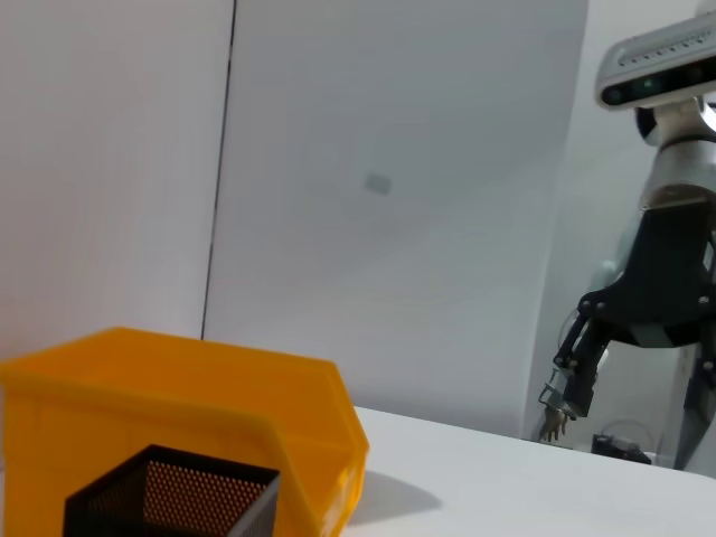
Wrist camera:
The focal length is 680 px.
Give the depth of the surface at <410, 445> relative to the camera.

68 centimetres

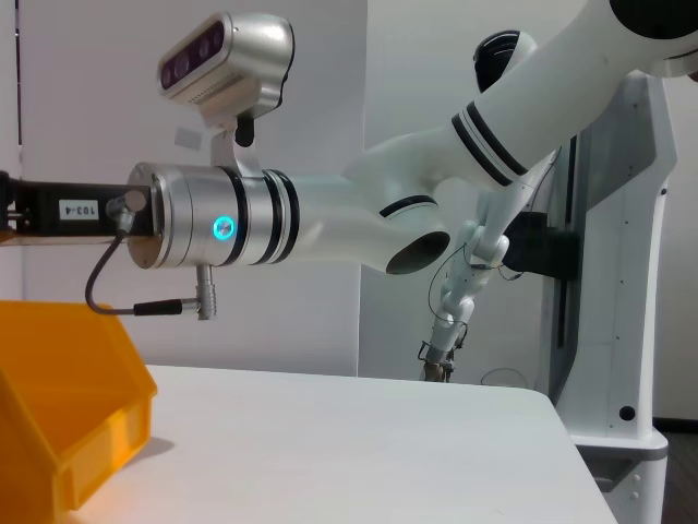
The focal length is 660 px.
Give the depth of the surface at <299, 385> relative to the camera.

69 centimetres

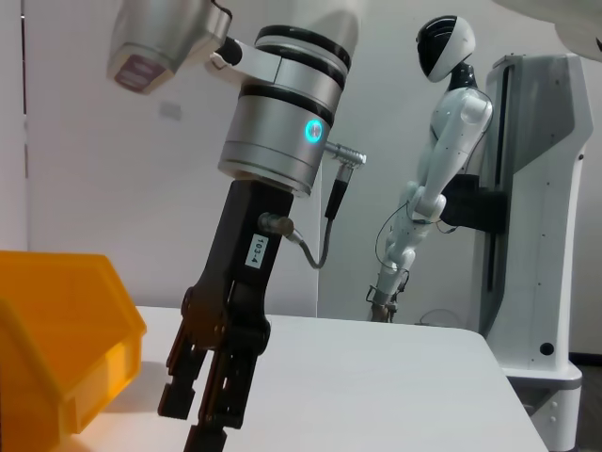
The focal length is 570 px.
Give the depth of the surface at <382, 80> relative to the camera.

269 centimetres

